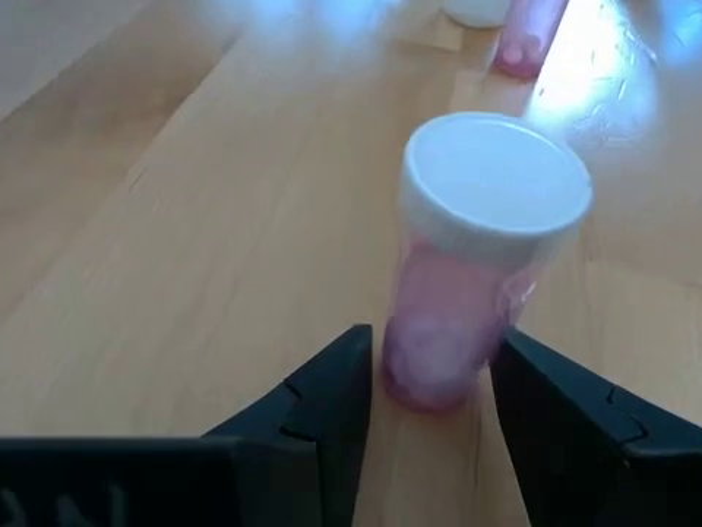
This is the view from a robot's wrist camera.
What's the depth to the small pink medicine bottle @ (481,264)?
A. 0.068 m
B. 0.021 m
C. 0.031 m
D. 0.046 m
A.
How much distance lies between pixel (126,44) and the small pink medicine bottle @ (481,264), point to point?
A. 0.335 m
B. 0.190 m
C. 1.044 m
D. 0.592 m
B.
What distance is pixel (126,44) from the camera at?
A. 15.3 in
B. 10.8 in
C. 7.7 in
C.
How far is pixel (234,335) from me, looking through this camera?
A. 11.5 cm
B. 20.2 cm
A.
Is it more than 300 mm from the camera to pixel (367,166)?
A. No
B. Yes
A.
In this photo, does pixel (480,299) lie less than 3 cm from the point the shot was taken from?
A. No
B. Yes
A.
